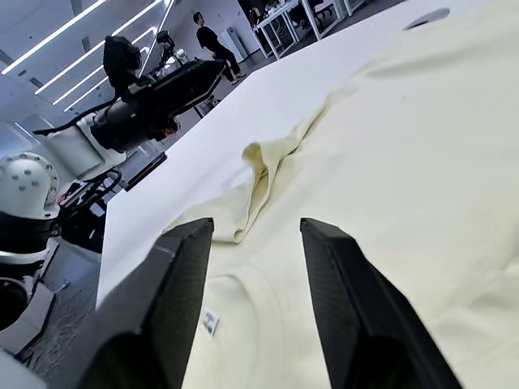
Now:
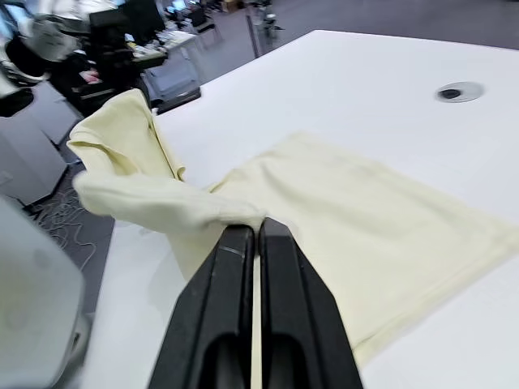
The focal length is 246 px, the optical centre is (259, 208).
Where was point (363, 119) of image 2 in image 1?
[337, 90]
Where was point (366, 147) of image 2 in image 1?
[358, 102]
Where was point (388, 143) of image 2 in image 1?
[379, 88]
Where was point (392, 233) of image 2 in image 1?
[462, 140]
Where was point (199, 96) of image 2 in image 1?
[165, 158]
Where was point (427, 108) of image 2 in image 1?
[397, 51]
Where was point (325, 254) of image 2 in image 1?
[389, 204]
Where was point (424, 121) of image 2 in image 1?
[402, 58]
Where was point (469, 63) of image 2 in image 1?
[409, 13]
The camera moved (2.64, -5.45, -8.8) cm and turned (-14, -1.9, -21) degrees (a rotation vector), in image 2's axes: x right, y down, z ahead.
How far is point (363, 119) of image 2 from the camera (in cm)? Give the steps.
Same point in image 1: (337, 90)
Lens distortion: small
With the camera's turn undone = (337, 90) rotated by (14, 1.9, 21) degrees = (414, 50)
Parallax in y = 50 - 119 = -69 px
Pixels from centre = 50 - 208 = -158 px
Depth = (focal length * move down - pixels from centre * move ahead) / parallax = (246 * (-5.45) - (-158) * (-8.8)) / (-69) = (-1340.7 - 1390.4) / (-69) = -2731.1 / (-69) = 39.6 cm
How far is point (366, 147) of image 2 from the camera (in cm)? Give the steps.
Same point in image 1: (358, 102)
Lens distortion: small
With the camera's turn undone = (358, 102) rotated by (14, 1.9, 21) degrees = (429, 73)
Parallax in y = 73 - 147 = -74 px
Pixels from centre = 73 - 208 = -135 px
Depth = (focal length * move down - pixels from centre * move ahead) / parallax = (246 * (-5.45) - (-135) * (-8.8)) / (-74) = (-1340.7 - 1188) / (-74) = -2528.7 / (-74) = 34.2 cm
